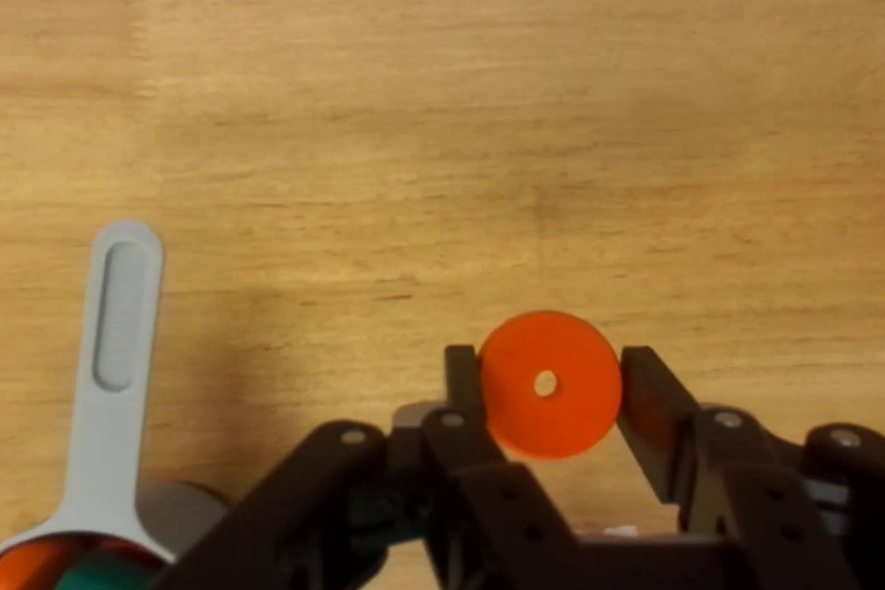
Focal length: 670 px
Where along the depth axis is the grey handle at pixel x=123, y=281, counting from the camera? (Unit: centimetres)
approximately 18.0 centimetres
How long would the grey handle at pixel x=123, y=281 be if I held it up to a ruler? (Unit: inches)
approximately 3.3 inches
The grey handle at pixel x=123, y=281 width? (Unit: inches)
approximately 0.7 inches
